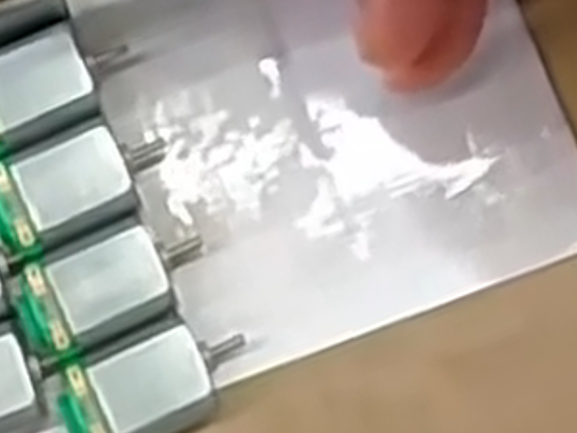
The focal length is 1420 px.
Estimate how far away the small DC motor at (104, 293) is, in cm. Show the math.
Edge pixels: (20, 325), (166, 264)
Physical span ≈ 2.9 cm
Span in the image = √((166 - 20)² + (325 - 264)²) = 158 px
Depth = focal length · physical span / span in the image = 1420 · 2.9 / 158 = 26.1 cm
